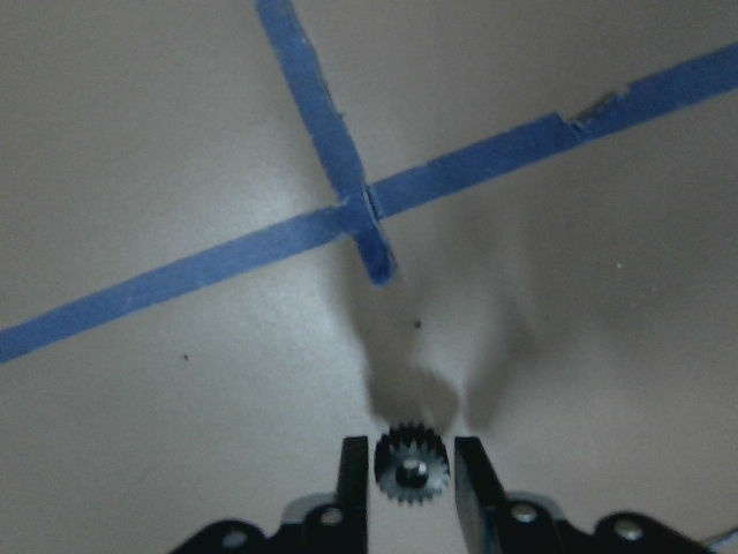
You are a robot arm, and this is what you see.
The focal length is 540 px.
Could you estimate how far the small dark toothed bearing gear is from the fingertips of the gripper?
Around 4 mm, I'd say.
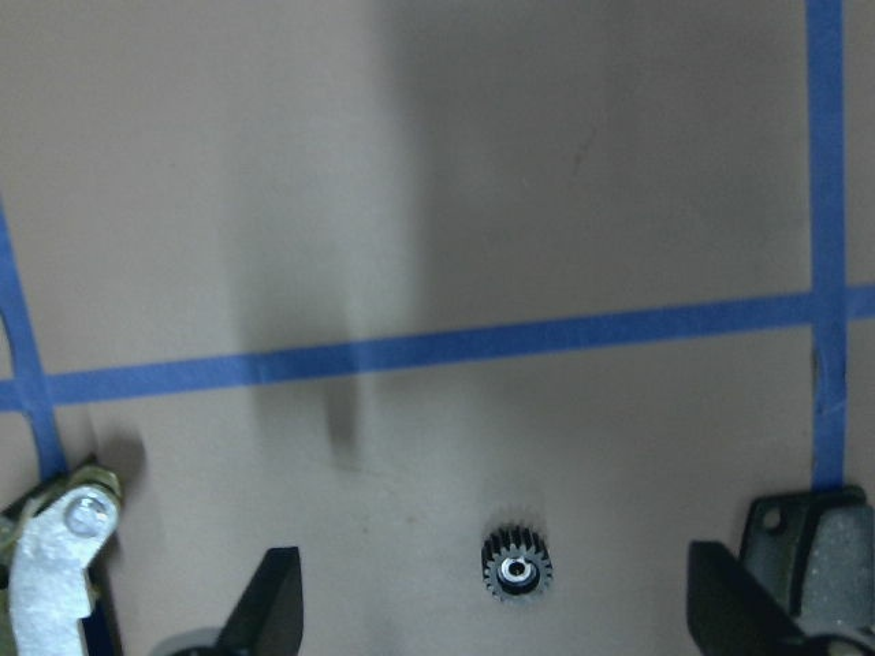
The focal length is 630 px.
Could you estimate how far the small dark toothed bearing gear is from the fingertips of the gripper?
Around 44 mm, I'd say.
